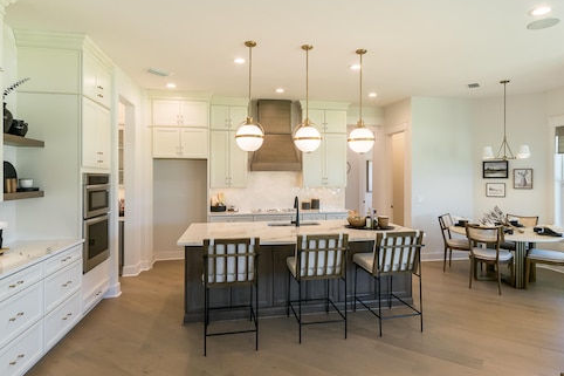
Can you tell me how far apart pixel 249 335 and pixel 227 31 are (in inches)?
117

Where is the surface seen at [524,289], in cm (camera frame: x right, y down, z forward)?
(333, 138, 437)

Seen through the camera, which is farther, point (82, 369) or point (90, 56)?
point (90, 56)

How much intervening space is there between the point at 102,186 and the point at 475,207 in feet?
20.2

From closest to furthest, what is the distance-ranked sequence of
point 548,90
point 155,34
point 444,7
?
point 444,7, point 155,34, point 548,90

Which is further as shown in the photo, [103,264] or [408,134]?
[408,134]

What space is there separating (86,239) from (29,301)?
947 mm

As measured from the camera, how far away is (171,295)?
4.25m

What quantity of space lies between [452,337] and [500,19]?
9.90 feet

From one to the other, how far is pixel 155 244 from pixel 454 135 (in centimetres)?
589

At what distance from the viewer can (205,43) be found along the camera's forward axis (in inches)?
136

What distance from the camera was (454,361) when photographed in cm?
271

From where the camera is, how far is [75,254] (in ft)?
10.5

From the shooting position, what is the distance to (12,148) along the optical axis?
3205 mm

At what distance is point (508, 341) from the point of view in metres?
3.03

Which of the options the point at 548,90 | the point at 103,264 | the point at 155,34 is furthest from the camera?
the point at 548,90

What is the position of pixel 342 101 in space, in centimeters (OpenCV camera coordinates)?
(115, -166, 601)

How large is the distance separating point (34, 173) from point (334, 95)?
14.3 ft

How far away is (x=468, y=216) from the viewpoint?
5.99 meters

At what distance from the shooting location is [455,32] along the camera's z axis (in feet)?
10.2

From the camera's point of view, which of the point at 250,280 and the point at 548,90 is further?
the point at 548,90

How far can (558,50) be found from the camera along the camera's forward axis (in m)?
3.57

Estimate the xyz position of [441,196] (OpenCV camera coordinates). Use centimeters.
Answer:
(298, 14, 592)
